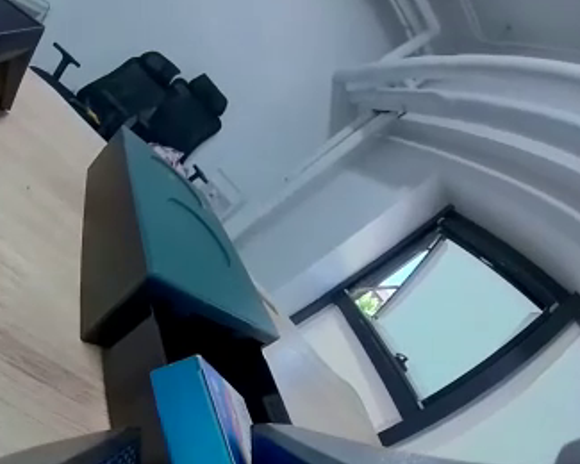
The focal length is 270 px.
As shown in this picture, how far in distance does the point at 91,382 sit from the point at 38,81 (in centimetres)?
50.9

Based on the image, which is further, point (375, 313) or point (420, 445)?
point (375, 313)

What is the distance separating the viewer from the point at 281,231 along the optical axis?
2180 mm

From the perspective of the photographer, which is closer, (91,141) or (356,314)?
(91,141)

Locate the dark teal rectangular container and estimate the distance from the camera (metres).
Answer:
(175,231), 0.187 metres

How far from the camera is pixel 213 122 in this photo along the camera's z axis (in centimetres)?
213.9

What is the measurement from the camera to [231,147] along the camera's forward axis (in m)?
2.327

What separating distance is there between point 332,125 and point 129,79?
68.00 inches

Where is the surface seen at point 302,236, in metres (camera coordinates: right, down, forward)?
(0.088, 0.030, 1.963)

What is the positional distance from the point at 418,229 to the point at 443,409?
1083 millimetres

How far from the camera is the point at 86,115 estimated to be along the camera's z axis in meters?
1.301

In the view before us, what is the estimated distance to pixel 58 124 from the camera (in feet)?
0.915

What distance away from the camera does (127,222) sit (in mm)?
150

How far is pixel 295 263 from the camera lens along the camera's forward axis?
1780 mm

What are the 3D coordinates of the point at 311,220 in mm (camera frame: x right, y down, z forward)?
(155, -85, 2043)

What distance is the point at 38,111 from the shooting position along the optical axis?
9.96 inches

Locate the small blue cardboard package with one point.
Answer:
[209,461]

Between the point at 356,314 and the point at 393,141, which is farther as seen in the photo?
the point at 393,141

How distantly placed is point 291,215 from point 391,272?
890mm
